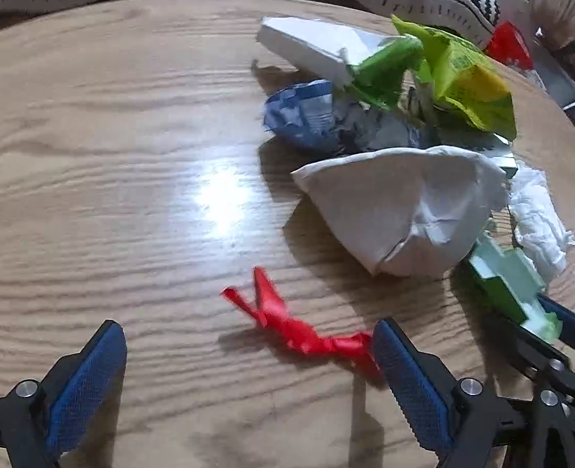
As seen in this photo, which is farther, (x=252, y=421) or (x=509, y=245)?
(x=509, y=245)

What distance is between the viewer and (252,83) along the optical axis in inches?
7.56

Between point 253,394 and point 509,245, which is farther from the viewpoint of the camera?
point 509,245

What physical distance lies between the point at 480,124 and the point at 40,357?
24.9cm

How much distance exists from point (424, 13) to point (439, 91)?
823mm

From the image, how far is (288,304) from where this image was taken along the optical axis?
0.133 meters

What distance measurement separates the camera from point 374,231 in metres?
0.122

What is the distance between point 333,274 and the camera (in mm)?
144

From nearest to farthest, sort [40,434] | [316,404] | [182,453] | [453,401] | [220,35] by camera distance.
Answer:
[40,434] < [453,401] < [182,453] < [316,404] < [220,35]

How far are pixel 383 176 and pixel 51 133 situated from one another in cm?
17.8

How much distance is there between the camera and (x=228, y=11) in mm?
239

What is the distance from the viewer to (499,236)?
0.613 feet

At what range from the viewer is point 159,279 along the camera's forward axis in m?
0.124

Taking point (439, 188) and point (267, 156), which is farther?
point (267, 156)

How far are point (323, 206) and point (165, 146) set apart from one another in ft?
0.289

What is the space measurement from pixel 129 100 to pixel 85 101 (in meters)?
0.031

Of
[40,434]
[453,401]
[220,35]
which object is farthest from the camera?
[220,35]

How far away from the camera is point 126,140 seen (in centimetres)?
15.1

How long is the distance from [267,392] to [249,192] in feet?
0.300

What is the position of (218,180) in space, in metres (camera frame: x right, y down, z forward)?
(-0.034, -0.026, 0.152)

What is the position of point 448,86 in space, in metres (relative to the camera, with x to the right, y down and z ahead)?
(0.085, -0.074, 0.137)

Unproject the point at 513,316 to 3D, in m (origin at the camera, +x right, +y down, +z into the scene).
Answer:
(0.122, 0.043, 0.135)

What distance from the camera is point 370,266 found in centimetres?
12.9
